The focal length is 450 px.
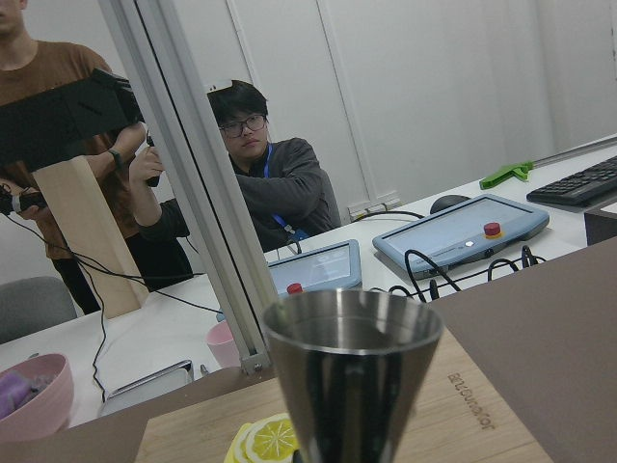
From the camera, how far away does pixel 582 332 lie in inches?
16.50

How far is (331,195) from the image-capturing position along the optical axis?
1.547 m

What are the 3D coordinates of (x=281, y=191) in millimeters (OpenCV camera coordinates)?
(-81, -123, 1294)

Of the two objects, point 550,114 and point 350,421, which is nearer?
point 350,421

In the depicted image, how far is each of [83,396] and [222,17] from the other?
1.884m

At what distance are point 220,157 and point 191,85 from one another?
0.072 m

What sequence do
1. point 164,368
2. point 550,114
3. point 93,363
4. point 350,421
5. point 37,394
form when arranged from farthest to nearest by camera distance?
point 550,114
point 93,363
point 164,368
point 37,394
point 350,421

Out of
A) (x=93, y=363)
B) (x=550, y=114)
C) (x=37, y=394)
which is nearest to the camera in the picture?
(x=37, y=394)

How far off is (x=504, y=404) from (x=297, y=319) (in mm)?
254

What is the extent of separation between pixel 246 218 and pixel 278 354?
1.081ft

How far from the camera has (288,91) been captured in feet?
7.464

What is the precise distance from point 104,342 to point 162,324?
0.136 m

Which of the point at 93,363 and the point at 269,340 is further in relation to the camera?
the point at 93,363

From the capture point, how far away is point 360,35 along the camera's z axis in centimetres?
224.3

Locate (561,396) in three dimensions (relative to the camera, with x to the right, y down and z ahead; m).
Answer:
(0.203, 0.131, 0.359)

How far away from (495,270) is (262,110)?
32.10 inches

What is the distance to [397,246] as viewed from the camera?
92.1cm

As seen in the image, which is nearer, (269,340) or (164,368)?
(269,340)

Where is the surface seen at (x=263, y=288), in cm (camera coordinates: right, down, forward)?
(-4.9, 6.0, 48.8)

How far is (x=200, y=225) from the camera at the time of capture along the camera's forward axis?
18.07 inches

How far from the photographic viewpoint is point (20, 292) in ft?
3.997

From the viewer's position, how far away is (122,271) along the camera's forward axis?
1110 millimetres

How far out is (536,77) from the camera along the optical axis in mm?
2084
